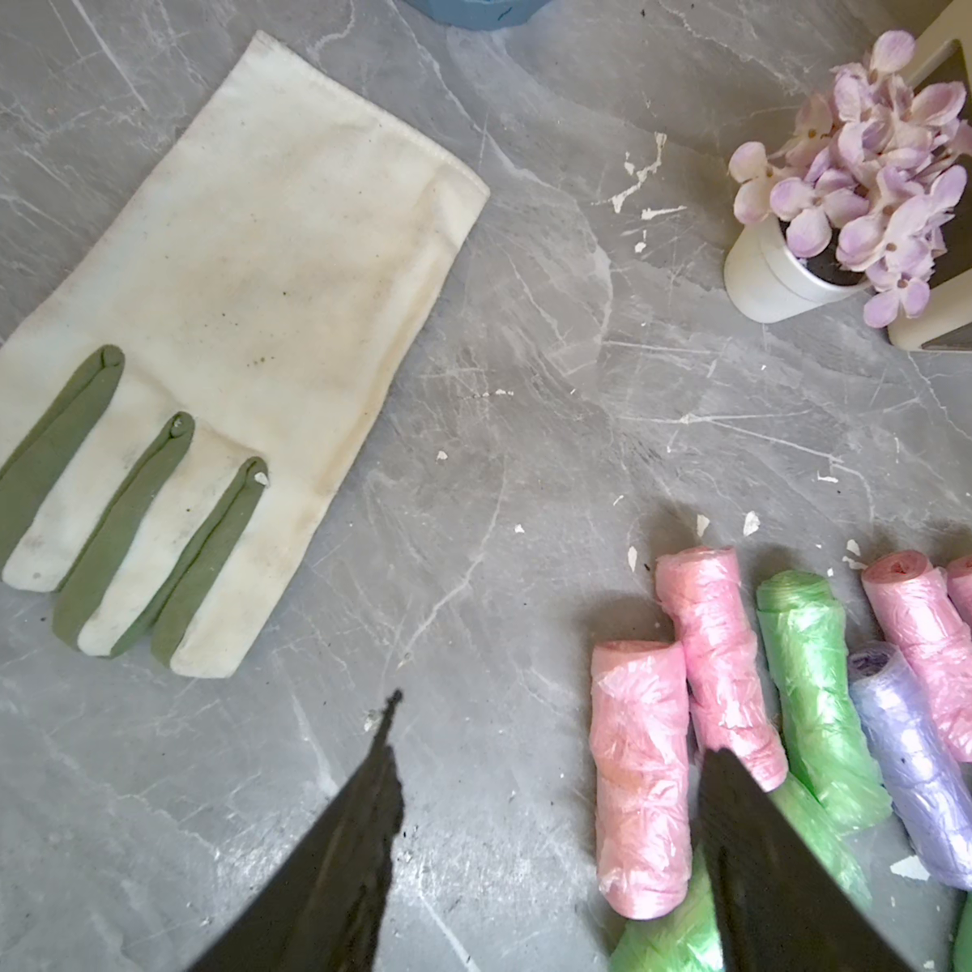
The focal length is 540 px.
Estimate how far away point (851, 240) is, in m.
0.227
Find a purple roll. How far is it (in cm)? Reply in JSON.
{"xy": [935, 807], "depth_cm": 26.4}
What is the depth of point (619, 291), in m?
0.298
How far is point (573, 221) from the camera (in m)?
0.298
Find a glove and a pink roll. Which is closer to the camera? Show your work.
Glove: pixel (147, 447), depth ≈ 22.1 cm
Pink roll: pixel (697, 585), depth ≈ 24.5 cm
Comparison: 22.1 < 24.5
Answer: glove
